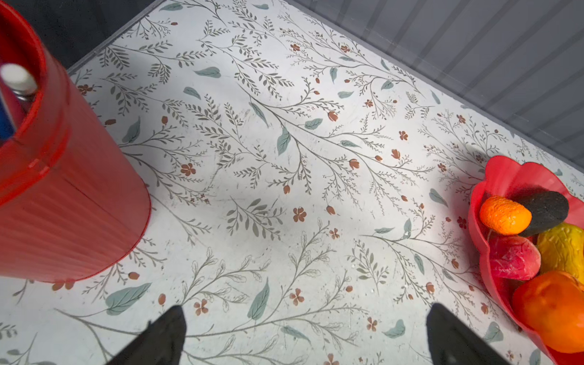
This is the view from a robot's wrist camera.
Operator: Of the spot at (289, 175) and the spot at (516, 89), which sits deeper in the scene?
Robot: spot at (516, 89)
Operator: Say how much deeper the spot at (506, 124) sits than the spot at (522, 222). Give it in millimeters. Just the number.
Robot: 203
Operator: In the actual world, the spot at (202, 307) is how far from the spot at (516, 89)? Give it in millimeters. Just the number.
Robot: 602
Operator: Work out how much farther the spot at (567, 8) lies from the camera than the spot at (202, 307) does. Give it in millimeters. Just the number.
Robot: 103
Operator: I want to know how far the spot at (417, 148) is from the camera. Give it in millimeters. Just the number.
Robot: 362
